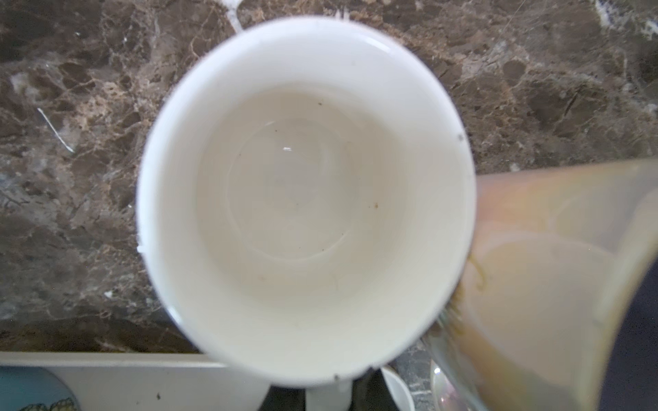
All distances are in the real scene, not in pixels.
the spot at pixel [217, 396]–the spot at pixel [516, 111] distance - 10 inches
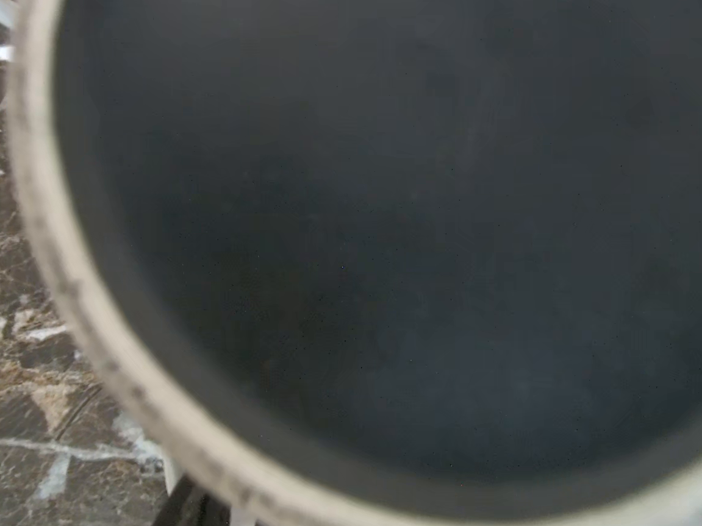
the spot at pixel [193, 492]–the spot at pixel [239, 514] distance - 3 inches
